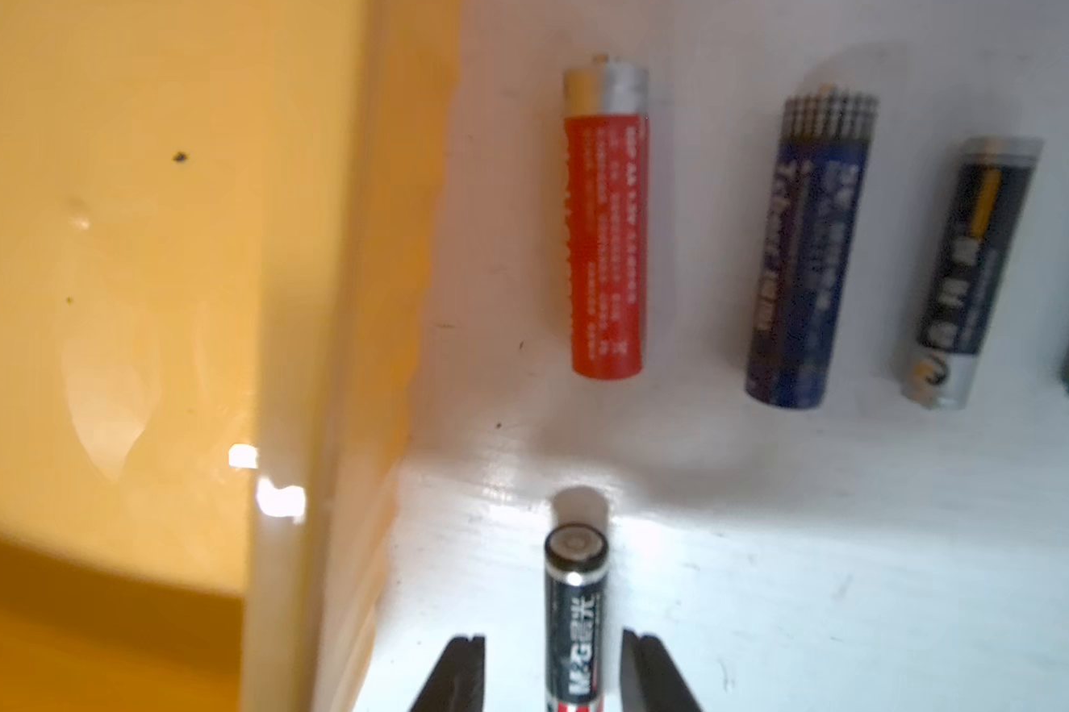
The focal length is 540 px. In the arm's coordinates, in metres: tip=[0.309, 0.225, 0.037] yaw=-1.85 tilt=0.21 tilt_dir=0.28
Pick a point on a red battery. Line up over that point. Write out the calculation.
Red battery: at (604, 244)
Spot straight below the gripper: (554, 606)
Gap right in the image ~ 0.008 m
Gap up in the image ~ 0.067 m
Image right, in the arm's axes = (cos(yaw), sin(yaw)) = (cos(-1.85), sin(-1.85)) = (-0.276, -0.961)
Image up, in the arm's axes = (-sin(yaw), cos(yaw)) = (0.961, -0.276)
Move = gap right * image right + gap up * image up = 0.008 * (-0.276, -0.961) + 0.067 * (0.961, -0.276) = (0.062, -0.026) m
Target = tip + move = (0.309, 0.225) + (0.062, -0.026) = (0.371, 0.199) m
Length of the move = sqrt(0.062**2 + (-0.026)**2) = 0.067 m
Already lined up (within 0.02 m)? 0.067 >= 0.02, so no
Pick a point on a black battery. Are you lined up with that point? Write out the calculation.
Black battery: at (574, 646)
Spot straight below the gripper: (554, 606)
Gap right in the image ~ 0.004 m
Gap up in the image ~ -0.009 m
Image right, in the arm's axes = (cos(yaw), sin(yaw)) = (cos(-1.85), sin(-1.85)) = (-0.276, -0.961)
Image up, in the arm's axes = (-sin(yaw), cos(yaw)) = (0.961, -0.276)
Move = gap right * image right + gap up * image up = 0.004 * (-0.276, -0.961) + (-0.009) * (0.961, -0.276) = (-0.010, -0.001) m
Target = tip + move = (0.309, 0.225) + (-0.010, -0.001) = (0.299, 0.224) m
Length of the move = sqrt((-0.010)**2 + (-0.001)**2) = 0.010 m
Lined up (within 0.02 m)? 0.010 < 0.02, so yes
